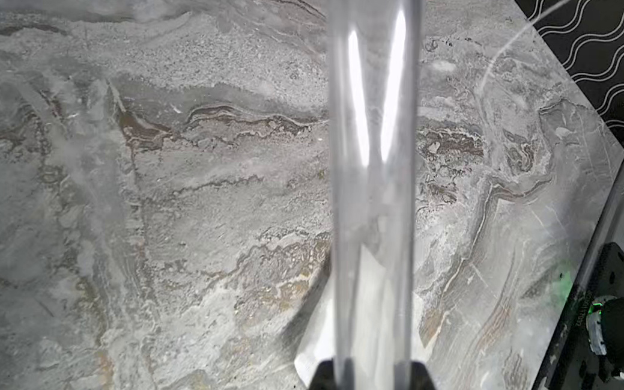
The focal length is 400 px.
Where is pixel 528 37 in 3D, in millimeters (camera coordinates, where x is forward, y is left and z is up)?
(477, -285, 194)

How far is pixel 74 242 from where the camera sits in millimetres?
241

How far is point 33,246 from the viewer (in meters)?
0.234

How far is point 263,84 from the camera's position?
1.018 feet

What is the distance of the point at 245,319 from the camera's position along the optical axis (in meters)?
0.260

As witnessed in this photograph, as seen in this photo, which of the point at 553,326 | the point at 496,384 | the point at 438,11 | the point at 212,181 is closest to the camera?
the point at 212,181

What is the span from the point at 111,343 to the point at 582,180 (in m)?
0.471

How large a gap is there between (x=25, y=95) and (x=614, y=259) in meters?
0.519

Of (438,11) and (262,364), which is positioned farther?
(438,11)

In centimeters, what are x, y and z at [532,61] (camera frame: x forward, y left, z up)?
(46.3, -28.0, 15.9)

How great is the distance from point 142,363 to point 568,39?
0.599 m

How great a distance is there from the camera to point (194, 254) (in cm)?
26.0

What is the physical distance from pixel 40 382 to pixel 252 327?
9.9 centimetres

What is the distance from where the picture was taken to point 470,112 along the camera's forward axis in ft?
1.282

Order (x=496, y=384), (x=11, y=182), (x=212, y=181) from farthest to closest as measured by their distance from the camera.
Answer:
(x=496, y=384)
(x=212, y=181)
(x=11, y=182)

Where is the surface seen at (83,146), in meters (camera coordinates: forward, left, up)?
(0.255, 0.128, 0.028)

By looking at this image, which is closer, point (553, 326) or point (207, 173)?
point (207, 173)

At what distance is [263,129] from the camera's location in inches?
11.79

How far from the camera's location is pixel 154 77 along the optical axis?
281 millimetres

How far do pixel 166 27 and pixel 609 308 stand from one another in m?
0.434

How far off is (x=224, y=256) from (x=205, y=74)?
4.77 inches

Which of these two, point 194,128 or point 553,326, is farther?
point 553,326

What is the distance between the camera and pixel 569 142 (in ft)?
1.458
